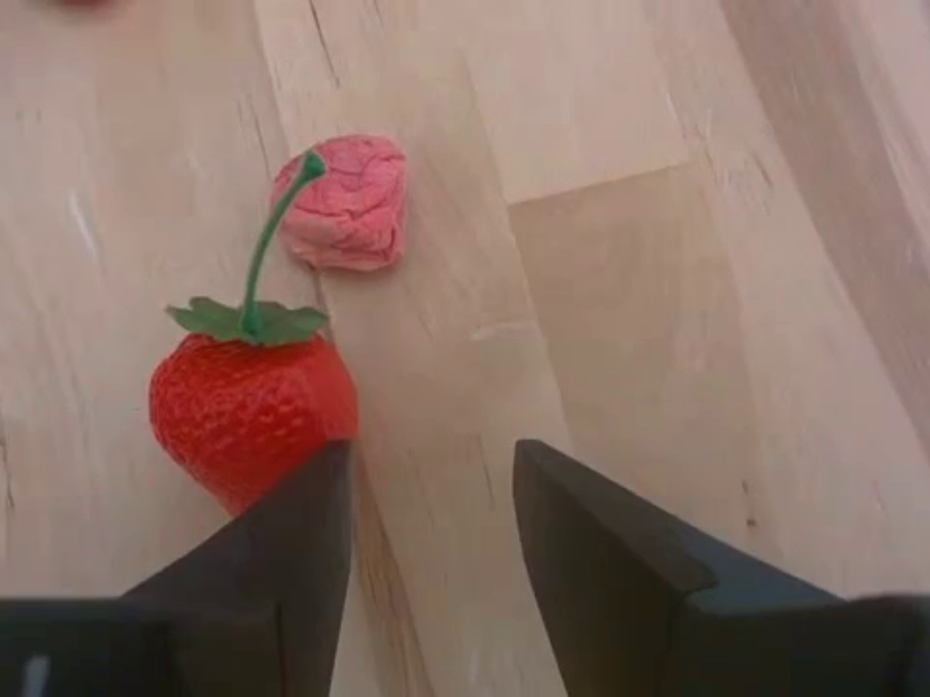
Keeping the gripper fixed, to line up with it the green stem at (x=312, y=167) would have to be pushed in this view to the right.
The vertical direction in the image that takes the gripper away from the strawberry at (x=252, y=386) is down.
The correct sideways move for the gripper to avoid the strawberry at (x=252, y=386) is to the right.
